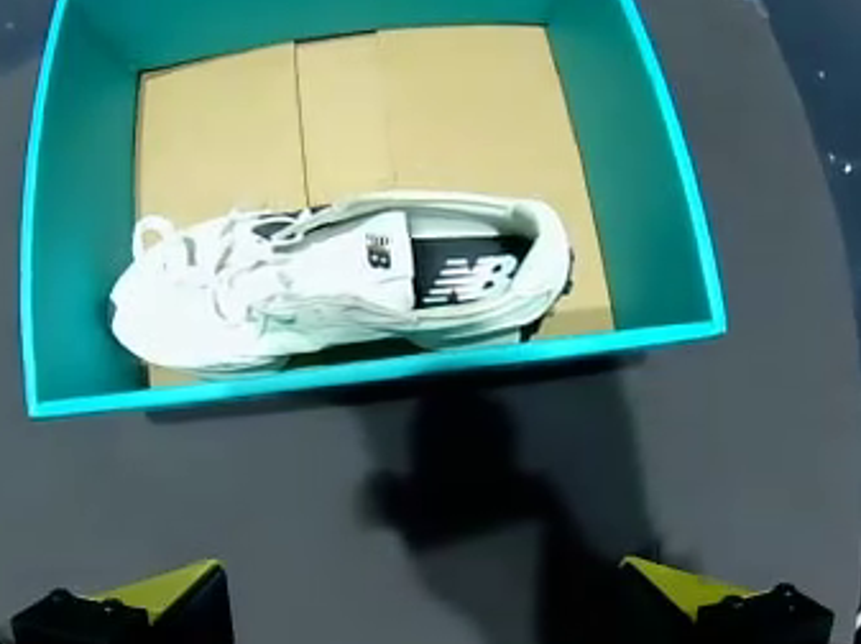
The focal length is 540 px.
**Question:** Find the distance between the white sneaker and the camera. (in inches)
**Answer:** 11

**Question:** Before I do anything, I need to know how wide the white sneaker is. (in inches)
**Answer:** 3

